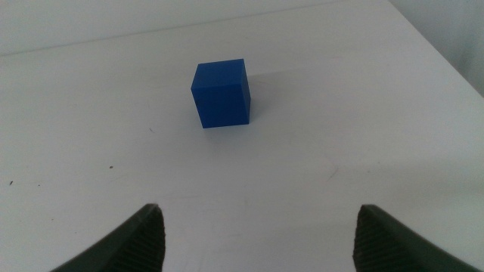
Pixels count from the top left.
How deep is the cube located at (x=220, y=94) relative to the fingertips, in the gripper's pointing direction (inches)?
Around 9.0 inches forward.
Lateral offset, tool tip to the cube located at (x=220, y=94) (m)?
0.027 metres to the left, more or less.
